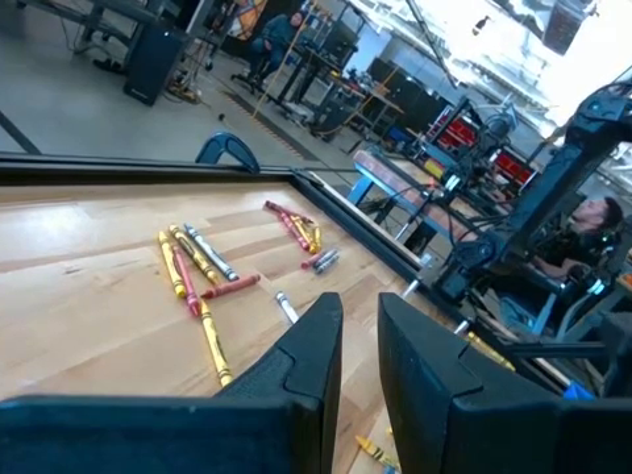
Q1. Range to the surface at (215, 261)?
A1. about 0.442 m

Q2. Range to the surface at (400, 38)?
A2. about 4.404 m

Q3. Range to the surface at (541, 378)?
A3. about 0.704 m

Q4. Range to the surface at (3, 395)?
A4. about 0.229 m

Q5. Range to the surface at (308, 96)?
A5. about 4.628 m

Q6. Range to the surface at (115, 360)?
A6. about 0.287 m

